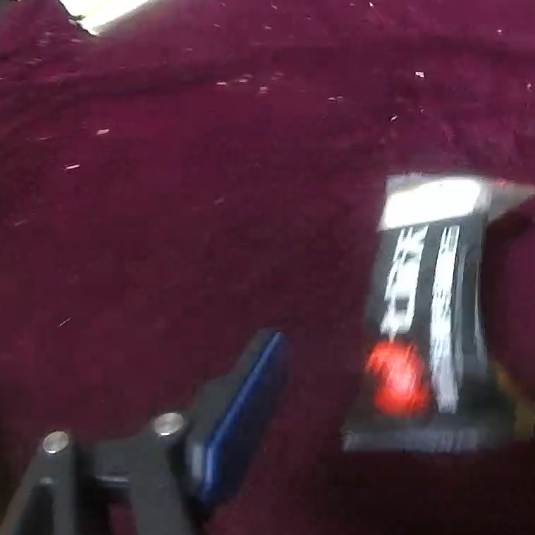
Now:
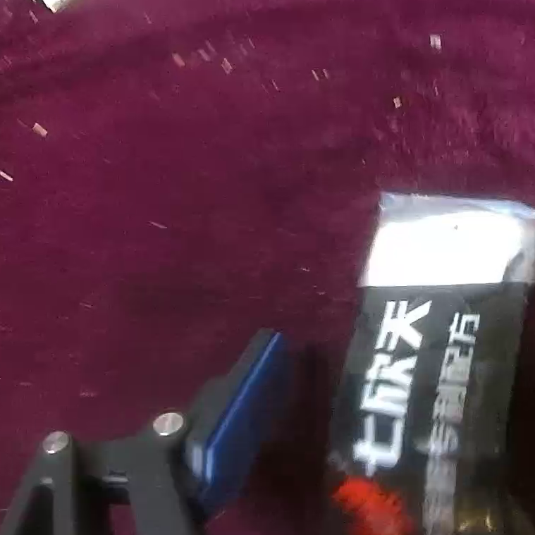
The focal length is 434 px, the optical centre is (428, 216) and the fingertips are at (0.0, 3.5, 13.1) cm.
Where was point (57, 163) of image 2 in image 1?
[114, 160]
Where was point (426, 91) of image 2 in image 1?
[414, 111]
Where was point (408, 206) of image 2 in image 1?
[407, 183]
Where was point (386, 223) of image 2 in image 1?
[391, 197]
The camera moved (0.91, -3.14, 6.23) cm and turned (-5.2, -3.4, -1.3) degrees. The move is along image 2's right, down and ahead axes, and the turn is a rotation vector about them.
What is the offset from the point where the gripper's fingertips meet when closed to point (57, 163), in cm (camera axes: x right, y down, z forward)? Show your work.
Same point in image 1: (114, 160)
Lens distortion: too large to triangulate
Estimated depth: about 14.6 cm
Right of the camera: about -17.3 cm
Down from the camera: about -2.5 cm
Offset = (right, down, depth) - fingertips = (-17.3, -2.5, 14.6) - (0.0, 3.5, 13.1) = (-17.3, -6.0, 1.5) cm
Would the fingertips close on that exact spot? no
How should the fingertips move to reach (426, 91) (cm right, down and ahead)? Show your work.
Same point in image 1: (414, 111)
Lens distortion: small
Corrected for the turn = (414, 111) rotated by (5.2, 3.4, 1.3) degrees = (443, 68)
Disparity in y = 68 - 91 = -23 px
Pixels from centre = 68 - 216 = -148 px
Depth = (focal length * move down - pixels from centre * move ahead) / disparity = (434 * (-3.14) - (-148) * 6.23) / (-23) = (-1362.76 - (-922.04)) / (-23) = -440.72 / (-23) = 19.2 cm
Right of the camera = (x - centre x) * depth / focal length = (426 - 428) * 19.2 / 434 = -0.1 cm
Down from the camera = (y - centre y) * depth / focal length = (91 - 216) * 19.2 / 434 = -5.5 cm
Offset = (right, down, depth) - fingertips = (-0.1, -5.5, 19.2) - (0.0, 3.5, 13.1) = (-0.1, -9.0, 6.1) cm
Would the fingertips close on that exact spot? no
